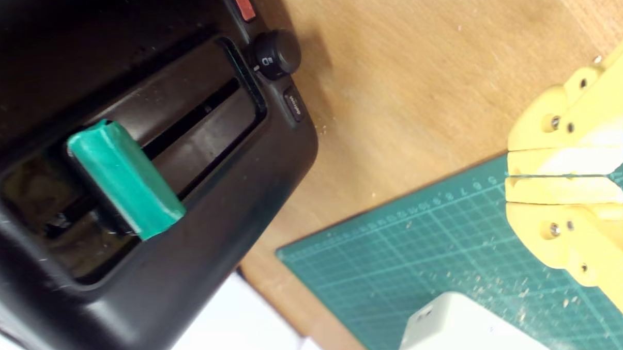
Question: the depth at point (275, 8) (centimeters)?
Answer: Roughly 34.8 centimeters.

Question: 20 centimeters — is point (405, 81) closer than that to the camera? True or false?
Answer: false

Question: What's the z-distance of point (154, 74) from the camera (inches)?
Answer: It's roughly 8.8 inches from the lens.

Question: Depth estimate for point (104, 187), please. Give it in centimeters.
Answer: Point (104, 187) sits about 18.2 centimeters away.

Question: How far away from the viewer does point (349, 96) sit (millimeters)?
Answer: 370 millimeters.

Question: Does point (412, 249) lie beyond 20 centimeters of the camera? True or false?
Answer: true

